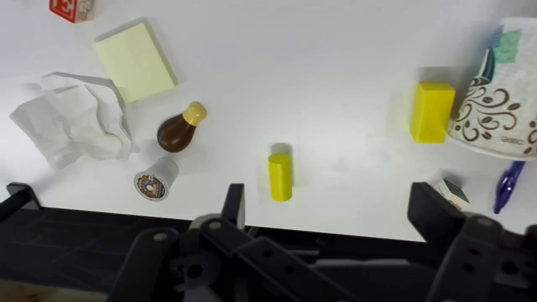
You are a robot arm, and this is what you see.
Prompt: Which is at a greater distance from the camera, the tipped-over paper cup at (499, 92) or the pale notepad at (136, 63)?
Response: the pale notepad

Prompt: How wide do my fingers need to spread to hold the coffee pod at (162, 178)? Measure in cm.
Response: 6.0 centimetres

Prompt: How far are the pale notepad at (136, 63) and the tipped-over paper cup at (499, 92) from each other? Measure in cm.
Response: 37.1 centimetres

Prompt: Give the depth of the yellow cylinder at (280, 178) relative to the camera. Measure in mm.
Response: 390 millimetres

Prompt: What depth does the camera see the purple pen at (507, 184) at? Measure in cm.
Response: 37.1 centimetres

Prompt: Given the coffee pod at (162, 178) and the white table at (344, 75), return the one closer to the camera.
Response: the white table

